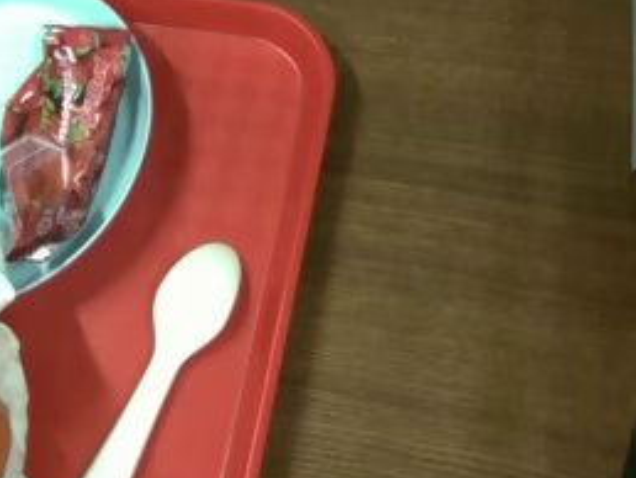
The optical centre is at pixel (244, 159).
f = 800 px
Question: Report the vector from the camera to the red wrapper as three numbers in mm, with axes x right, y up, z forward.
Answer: [-87, 15, 378]

